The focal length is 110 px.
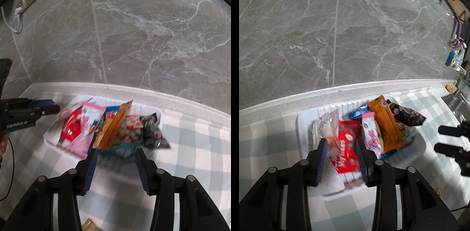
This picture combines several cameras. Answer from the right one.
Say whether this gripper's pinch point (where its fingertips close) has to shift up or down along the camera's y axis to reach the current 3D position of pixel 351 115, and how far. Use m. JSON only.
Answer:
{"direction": "up", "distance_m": 0.034}

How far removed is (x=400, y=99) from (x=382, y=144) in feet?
0.84

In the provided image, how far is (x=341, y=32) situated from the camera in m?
0.19

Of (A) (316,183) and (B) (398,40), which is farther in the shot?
(B) (398,40)

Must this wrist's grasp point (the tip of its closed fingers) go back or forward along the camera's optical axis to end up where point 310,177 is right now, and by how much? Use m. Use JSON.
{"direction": "back", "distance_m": 0.066}

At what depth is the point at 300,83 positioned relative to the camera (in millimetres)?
244

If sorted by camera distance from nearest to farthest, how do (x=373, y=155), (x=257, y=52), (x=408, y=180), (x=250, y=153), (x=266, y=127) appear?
(x=408, y=180)
(x=373, y=155)
(x=257, y=52)
(x=250, y=153)
(x=266, y=127)

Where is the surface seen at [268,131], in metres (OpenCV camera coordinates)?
(-0.243, 0.048, 0.240)

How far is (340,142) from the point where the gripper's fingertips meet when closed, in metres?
0.08

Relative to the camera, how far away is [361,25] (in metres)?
0.19

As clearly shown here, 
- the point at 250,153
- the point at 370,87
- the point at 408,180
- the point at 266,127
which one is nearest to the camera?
the point at 408,180

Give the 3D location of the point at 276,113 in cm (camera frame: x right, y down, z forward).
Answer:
(-21.7, -0.6, 25.4)

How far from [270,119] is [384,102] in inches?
12.81

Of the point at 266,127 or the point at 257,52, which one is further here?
the point at 266,127

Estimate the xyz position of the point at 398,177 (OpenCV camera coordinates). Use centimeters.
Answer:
(3.4, 4.6, 6.8)

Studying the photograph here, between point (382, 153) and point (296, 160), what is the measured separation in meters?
0.20

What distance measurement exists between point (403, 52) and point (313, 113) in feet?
1.14

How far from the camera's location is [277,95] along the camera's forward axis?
23.4 cm

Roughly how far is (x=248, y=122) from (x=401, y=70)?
0.56m

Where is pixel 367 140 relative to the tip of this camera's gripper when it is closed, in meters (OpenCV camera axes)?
(0.040, 0.013, 0.075)

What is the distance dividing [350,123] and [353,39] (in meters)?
0.20

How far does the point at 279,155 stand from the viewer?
21.2 centimetres

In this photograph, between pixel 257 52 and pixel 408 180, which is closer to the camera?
pixel 408 180

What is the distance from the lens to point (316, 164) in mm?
74

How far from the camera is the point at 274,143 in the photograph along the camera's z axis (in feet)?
0.75

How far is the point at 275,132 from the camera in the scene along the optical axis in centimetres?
24.5

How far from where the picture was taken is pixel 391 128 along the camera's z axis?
0.25 metres
